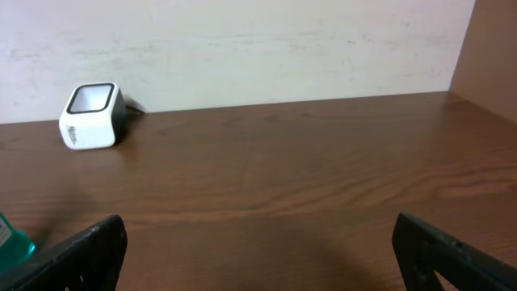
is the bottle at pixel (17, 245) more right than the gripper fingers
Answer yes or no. No
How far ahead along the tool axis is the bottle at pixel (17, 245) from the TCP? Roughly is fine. Around 128 millimeters
